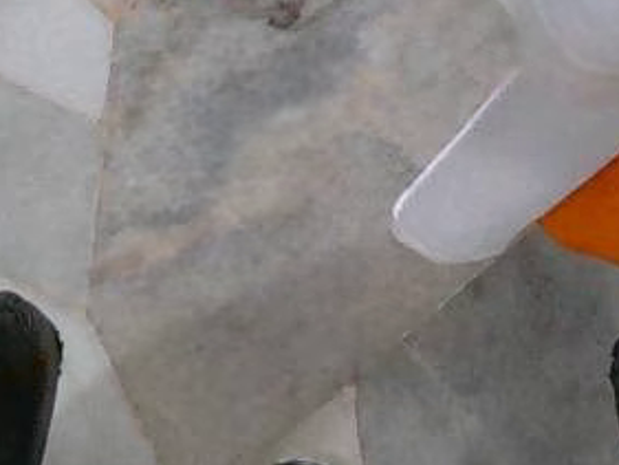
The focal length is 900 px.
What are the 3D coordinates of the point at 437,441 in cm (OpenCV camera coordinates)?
(9.1, 15.1, 63.9)

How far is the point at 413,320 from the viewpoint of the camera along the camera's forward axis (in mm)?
650

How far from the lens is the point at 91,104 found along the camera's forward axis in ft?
2.191

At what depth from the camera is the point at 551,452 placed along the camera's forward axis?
0.638 metres

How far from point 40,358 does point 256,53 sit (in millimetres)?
594

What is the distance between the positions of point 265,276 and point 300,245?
0.112 ft

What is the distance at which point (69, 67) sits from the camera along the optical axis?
0.671 meters

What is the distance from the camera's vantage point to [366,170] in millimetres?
663

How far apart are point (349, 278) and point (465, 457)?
0.504ft

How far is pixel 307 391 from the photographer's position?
645 millimetres

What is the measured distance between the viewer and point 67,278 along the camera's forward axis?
0.654 m

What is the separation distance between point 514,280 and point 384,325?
9.9 cm

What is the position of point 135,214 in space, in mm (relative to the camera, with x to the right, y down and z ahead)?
(-129, -12, 659)

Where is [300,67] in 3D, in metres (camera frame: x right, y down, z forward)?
(-0.008, -0.119, 0.671)

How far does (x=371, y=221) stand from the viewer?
2.163 ft

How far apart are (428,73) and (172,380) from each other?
0.291 metres

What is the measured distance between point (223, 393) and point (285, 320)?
0.229ft

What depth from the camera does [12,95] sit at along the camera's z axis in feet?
2.192
